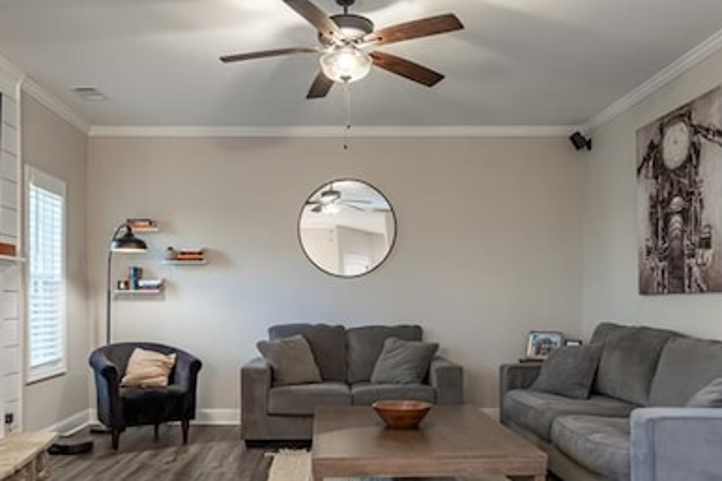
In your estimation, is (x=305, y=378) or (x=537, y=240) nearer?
(x=305, y=378)

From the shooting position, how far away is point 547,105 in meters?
5.64

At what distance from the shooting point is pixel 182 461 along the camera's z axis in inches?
178

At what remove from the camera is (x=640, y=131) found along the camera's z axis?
205 inches

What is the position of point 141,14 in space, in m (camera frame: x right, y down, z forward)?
(-1.23, -1.25, 3.71)

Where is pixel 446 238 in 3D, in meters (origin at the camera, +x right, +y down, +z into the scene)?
(0.78, -0.01, 6.21)

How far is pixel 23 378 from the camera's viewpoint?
457cm

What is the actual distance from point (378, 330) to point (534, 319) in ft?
4.97

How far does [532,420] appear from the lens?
14.3ft

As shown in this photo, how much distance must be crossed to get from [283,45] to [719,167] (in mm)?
2776

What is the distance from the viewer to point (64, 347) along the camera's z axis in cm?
536

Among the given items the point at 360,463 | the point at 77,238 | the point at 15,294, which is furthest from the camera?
the point at 77,238

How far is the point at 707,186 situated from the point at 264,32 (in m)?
2.90

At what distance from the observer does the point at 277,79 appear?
4.76 meters

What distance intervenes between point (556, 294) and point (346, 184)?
2208mm

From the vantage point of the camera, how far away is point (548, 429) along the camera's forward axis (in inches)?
160

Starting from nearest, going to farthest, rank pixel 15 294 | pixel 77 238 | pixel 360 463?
pixel 360 463, pixel 15 294, pixel 77 238

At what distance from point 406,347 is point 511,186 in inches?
76.6

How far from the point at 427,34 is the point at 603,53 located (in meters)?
1.74

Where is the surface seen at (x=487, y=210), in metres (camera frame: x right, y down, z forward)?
(1.17, -0.27, 6.27)

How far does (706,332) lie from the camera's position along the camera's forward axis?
14.1ft

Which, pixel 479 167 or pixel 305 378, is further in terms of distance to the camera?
pixel 479 167
